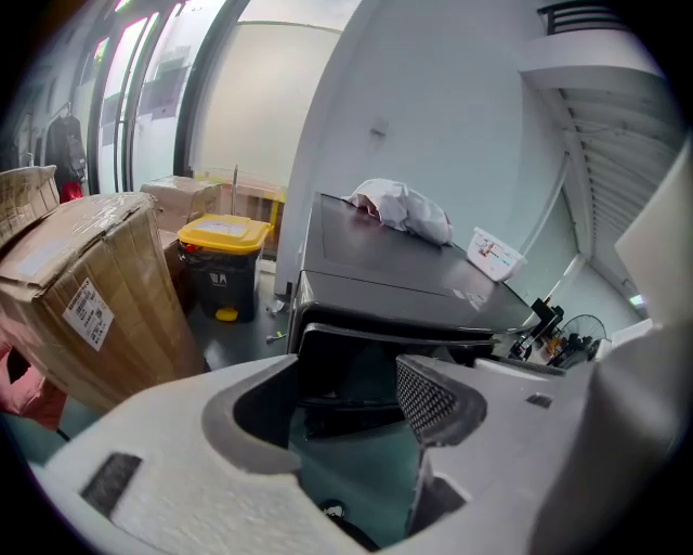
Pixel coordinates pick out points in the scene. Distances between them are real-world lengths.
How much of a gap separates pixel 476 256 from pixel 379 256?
386 millimetres

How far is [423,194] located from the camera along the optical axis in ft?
2.951

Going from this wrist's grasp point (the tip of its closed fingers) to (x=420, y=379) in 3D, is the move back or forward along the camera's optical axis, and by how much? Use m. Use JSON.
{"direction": "back", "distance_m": 0.032}

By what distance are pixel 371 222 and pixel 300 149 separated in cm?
69.3

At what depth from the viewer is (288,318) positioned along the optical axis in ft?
3.410

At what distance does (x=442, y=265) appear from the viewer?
0.814 feet

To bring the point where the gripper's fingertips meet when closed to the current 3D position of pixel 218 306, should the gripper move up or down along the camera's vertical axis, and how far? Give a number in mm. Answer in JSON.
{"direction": "down", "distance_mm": 126}

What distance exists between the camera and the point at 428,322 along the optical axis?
123 mm

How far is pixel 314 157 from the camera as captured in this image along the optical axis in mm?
726

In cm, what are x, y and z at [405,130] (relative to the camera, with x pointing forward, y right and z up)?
(68.2, 32.5, 78.1)

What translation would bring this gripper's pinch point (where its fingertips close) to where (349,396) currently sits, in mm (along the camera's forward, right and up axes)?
(9, -5, -49)

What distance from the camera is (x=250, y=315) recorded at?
89.6 cm

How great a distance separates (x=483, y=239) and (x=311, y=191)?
81.2cm

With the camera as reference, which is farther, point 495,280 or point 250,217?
point 250,217

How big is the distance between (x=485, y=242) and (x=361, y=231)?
0.372 metres

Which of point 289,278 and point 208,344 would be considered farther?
point 289,278

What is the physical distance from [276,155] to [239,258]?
0.789m

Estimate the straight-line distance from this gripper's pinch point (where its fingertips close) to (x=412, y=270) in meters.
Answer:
0.112

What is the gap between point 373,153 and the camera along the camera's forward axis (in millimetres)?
748

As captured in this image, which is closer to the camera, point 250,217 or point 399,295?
point 399,295

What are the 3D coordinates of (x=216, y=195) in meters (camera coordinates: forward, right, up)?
(0.784, -0.792, 0.483)

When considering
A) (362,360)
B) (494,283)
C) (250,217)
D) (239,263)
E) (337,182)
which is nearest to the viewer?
(362,360)

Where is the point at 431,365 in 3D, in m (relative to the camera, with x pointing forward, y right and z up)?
(0.083, 0.051, -0.055)

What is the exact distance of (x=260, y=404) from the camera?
65mm

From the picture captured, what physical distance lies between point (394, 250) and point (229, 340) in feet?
3.210

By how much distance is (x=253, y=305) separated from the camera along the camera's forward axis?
878 mm

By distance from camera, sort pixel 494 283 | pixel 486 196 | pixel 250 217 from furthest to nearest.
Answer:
pixel 250 217, pixel 486 196, pixel 494 283
